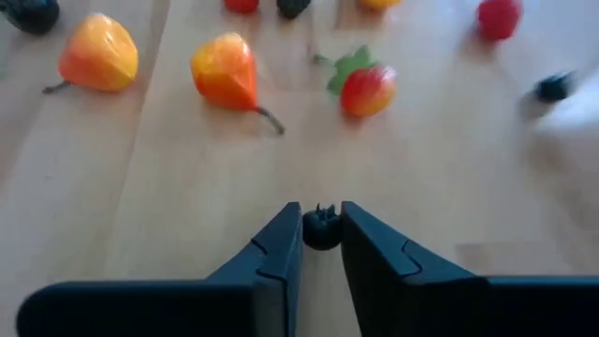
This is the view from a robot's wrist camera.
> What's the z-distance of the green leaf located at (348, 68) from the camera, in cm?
14.0
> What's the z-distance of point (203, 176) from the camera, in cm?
12.6
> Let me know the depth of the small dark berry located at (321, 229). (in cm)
10.4
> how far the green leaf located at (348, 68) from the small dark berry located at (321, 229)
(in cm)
7.7
